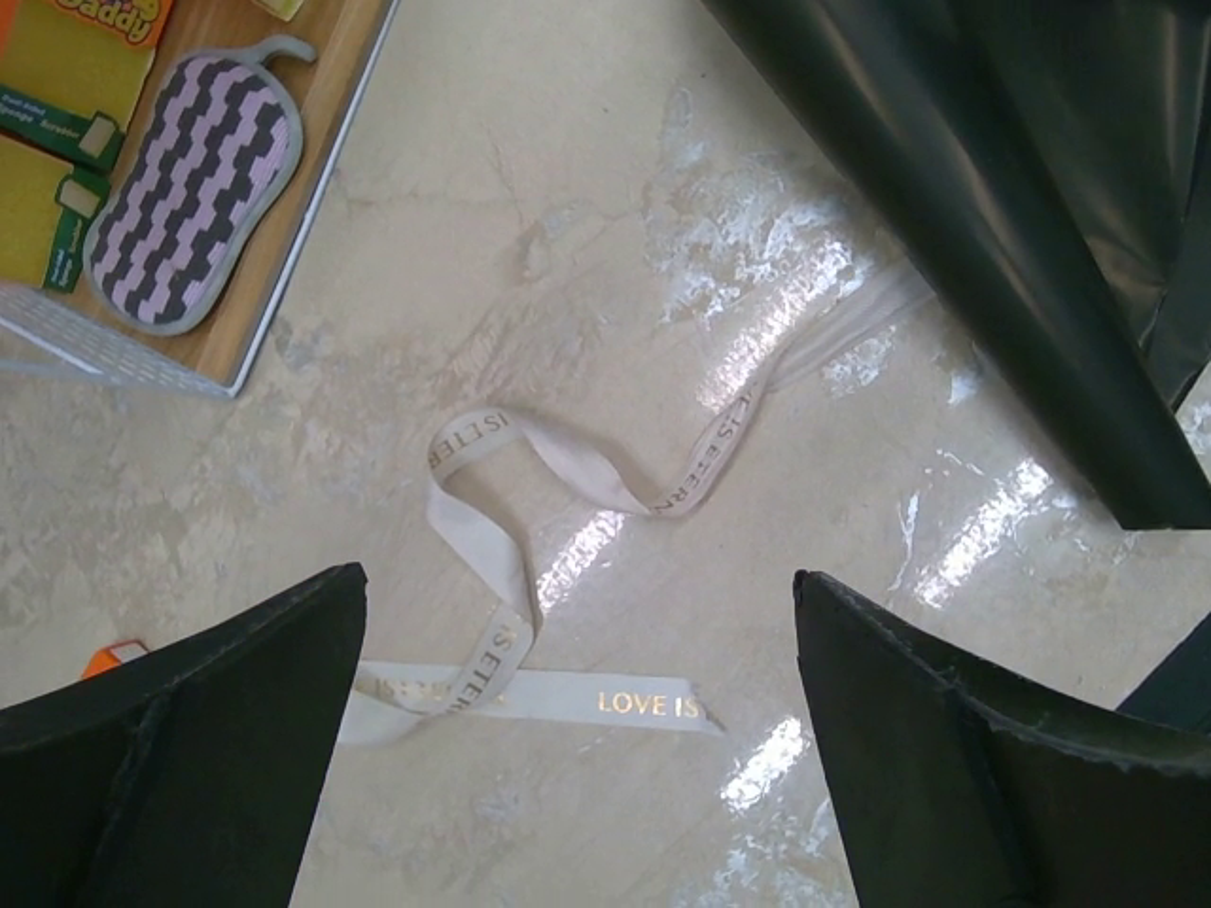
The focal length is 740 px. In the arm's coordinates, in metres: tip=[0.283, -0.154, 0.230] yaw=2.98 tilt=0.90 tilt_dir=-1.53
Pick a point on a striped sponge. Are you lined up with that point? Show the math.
Striped sponge: at (190, 190)
Where the gripper would land, going straight down: (706, 524)
Offset right in the image ~ -0.265 m
Offset up in the image ~ 0.174 m
Image right, in the arm's axes = (cos(yaw), sin(yaw)) = (cos(2.98), sin(2.98)) = (-0.987, 0.161)
Image up, in the arm's axes = (-sin(yaw), cos(yaw)) = (-0.161, -0.987)
Move = offset right * image right + offset up * image up = -0.265 * (-0.987, 0.161) + 0.174 * (-0.161, -0.987) = (0.234, -0.214) m
Goal = tip + move = (0.283, -0.154) + (0.234, -0.214) = (0.517, -0.368) m
Length of the move = sqrt(0.234**2 + (-0.214)**2) = 0.317 m
Lined up (within 0.02 m)? 0.317 >= 0.02, so no
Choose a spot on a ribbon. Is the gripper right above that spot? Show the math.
Ribbon: at (568, 473)
Where the gripper would land, going straight down: (706, 524)
Offset right in the image ~ -0.069 m
Offset up in the image ~ 0.025 m
Image right, in the arm's axes = (cos(yaw), sin(yaw)) = (cos(2.98), sin(2.98)) = (-0.987, 0.161)
Image up, in the arm's axes = (-sin(yaw), cos(yaw)) = (-0.161, -0.987)
Move = offset right * image right + offset up * image up = -0.069 * (-0.987, 0.161) + 0.025 * (-0.161, -0.987) = (0.064, -0.036) m
Goal = tip + move = (0.283, -0.154) + (0.064, -0.036) = (0.347, -0.190) m
Length of the move = sqrt(0.064**2 + (-0.036)**2) = 0.073 m
Lined up (within 0.02 m)? 0.073 >= 0.02, so no
